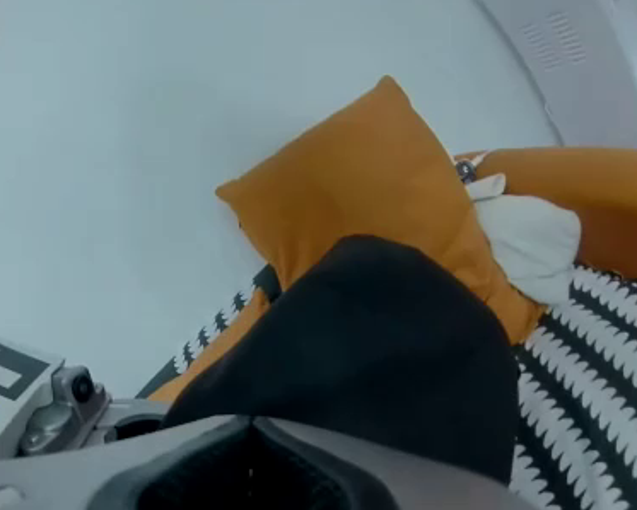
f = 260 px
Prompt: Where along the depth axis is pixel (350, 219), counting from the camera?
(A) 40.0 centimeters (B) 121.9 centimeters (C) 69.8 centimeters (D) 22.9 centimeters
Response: A

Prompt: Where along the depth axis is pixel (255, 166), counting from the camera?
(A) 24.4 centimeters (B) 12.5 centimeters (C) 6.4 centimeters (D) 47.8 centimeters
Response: D

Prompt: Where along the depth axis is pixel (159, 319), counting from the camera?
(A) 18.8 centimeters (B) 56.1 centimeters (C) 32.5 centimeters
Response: B

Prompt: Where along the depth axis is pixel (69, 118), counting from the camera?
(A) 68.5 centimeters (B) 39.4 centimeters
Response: B

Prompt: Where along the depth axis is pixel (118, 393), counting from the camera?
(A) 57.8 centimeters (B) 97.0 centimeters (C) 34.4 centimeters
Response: A

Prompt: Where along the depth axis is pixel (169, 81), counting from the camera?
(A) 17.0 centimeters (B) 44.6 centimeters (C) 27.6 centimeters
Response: B

